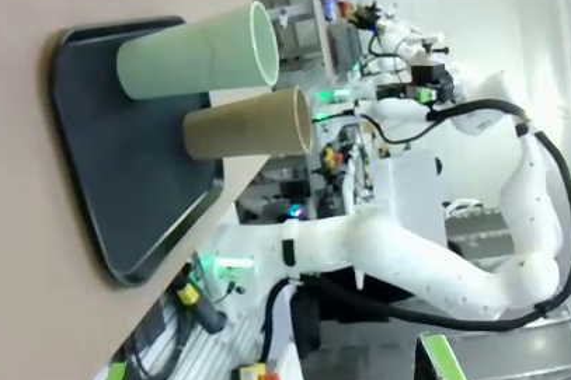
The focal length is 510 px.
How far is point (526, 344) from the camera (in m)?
3.366
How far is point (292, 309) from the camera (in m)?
2.523
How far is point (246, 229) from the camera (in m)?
1.069
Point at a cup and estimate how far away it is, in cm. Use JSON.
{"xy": [227, 51], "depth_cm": 48.0}
